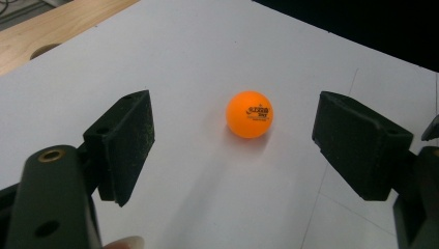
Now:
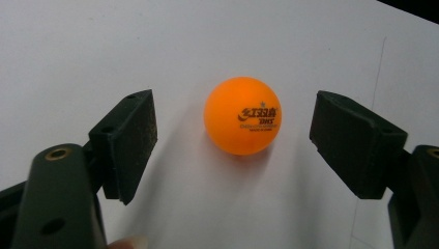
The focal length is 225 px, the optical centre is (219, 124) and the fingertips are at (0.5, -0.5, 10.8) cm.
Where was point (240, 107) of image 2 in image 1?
[247, 106]
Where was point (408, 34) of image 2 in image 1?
[375, 67]
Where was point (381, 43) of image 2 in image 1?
[354, 72]
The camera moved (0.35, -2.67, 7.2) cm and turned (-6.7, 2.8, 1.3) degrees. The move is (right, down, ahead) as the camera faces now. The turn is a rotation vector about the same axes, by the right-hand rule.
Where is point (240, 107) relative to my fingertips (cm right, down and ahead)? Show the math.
Match in image 1: (247, 106)
Lens distortion: small
Corrected for the turn = (247, 106) rotated by (6.7, -2.8, -1.3) degrees = (236, 79)
Disparity in y = 79 − 107 = -28 px
Pixels from centre = 79 − 124 = -45 px
Depth = (focal length × move down − pixels from centre × move ahead) ÷ disparity = (225 × (-2.67) − (-45) × 7.2) ÷ (-28) = (-600.75 − (-324)) ÷ (-28) = -276.75 ÷ (-28) = 9.9 cm
Right of the camera = (x − centre x) × depth ÷ focal length = (240 − 219) × 9.9 ÷ 225 = 0.9 cm
Down from the camera = (y − centre y) × depth ÷ focal length = (107 − 124) × 9.9 ÷ 225 = -0.7 cm
Offset = (right, down, depth) − fingertips = (0.9, -0.7, 9.9) − (0.5, -0.5, 10.8) = (0.4, -0.2, -0.9) cm
Between the fingers? yes
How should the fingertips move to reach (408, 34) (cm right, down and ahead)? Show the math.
Match in image 1: (375, 67)
Lens distortion: small
Corrected for the turn = (375, 67) rotated by (6.7, -2.8, -1.3) degrees = (363, 37)
Disparity in x = 363 − 408 = -45 px
Pixels from centre = 363 − 219 = 144 px
Depth = (focal length × move right − pixels from centre × move ahead) ÷ disparity = (225 × 0.35 − 144 × 7.2) ÷ (-45) = (78.75 − 1036.8) ÷ (-45) = -958.05 ÷ (-45) = 21.3 cm
Right of the camera ≈ 18.1 cm
Down from the camera ≈ -8.6 cm
Offset = (right, down, depth) − fingertips = (18.1, -8.6, 21.3) − (0.5, -0.5, 10.8) = (17.6, -8.1, 10.5) cm
Between the fingers? no
